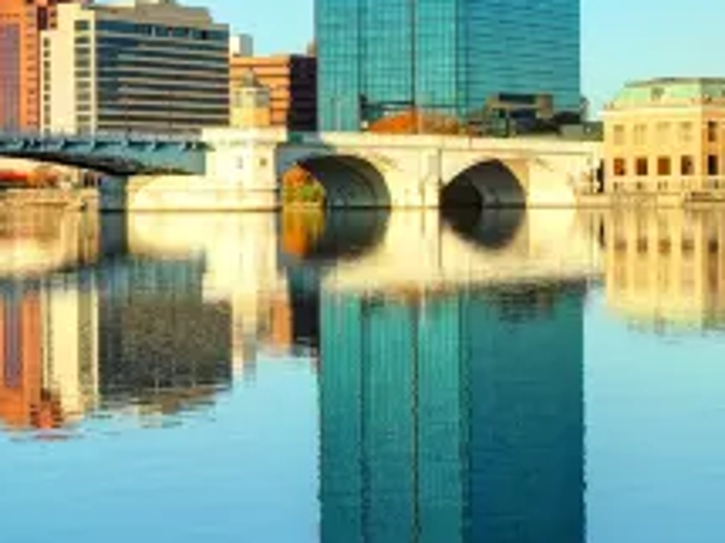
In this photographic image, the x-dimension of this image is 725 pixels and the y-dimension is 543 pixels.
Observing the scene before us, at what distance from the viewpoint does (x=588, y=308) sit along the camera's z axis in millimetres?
67127

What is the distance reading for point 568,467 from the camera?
1289 inches

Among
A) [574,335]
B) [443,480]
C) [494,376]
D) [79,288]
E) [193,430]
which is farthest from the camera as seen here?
[79,288]

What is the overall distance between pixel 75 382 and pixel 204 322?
1737 cm

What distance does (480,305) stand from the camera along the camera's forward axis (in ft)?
226

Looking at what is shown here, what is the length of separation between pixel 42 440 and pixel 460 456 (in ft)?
26.2

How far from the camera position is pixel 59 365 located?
160 ft

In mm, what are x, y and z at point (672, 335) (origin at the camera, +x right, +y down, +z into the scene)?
(9012, 1854, 56357)

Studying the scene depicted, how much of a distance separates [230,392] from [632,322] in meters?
21.2

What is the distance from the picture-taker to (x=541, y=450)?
34699mm

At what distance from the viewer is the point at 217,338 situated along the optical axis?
186 ft

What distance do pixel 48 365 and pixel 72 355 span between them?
2.54m

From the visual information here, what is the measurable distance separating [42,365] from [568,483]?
69.4 feet

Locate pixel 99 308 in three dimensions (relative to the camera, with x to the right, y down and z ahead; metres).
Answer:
(-9.47, 1.35, 67.79)

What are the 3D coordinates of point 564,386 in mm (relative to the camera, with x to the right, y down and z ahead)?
(4598, 2614, 43991)

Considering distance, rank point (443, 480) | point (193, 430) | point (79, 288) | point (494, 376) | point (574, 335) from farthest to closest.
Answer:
1. point (79, 288)
2. point (574, 335)
3. point (494, 376)
4. point (193, 430)
5. point (443, 480)

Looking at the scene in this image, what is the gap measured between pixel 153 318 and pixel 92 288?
16059 mm

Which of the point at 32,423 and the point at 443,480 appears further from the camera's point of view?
the point at 32,423

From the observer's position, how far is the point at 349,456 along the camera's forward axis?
3425 cm

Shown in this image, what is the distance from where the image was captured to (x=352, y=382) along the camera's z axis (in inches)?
1790

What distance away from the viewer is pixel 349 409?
133ft

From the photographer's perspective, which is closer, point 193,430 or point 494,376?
point 193,430

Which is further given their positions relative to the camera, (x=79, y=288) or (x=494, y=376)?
(x=79, y=288)
